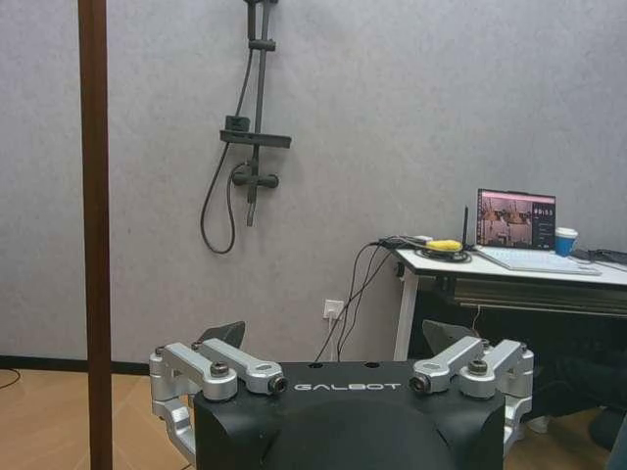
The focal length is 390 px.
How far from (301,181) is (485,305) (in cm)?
86.3

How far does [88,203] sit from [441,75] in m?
1.405

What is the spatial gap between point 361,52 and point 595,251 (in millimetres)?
1341

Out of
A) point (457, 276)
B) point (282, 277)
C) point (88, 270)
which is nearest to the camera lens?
point (88, 270)

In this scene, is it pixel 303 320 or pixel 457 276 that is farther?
pixel 303 320

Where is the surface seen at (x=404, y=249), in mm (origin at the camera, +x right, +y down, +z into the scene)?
(330, 31, 1450)

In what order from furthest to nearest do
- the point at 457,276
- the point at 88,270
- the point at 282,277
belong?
the point at 282,277 → the point at 457,276 → the point at 88,270

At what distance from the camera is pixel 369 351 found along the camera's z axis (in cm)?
179.4

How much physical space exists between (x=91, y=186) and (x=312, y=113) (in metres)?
0.990

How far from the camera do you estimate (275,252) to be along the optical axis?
5.574 feet

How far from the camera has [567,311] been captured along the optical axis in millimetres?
1268

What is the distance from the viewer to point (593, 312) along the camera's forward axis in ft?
4.229

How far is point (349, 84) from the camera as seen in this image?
1587mm

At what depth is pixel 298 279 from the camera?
1727mm

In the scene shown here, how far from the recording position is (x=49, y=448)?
131.2 centimetres

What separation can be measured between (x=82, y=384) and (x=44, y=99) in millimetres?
1199

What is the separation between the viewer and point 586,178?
1.704m

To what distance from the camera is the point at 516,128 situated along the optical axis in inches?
64.97

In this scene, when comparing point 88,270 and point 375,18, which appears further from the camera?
point 375,18

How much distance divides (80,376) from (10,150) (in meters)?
1.015

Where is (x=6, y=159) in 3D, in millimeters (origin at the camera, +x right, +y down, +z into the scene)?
(-1284, -340, 1590)

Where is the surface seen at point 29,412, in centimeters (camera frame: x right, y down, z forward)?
(-110.1, 66.2, 147.8)

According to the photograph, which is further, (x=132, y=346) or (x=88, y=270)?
(x=132, y=346)
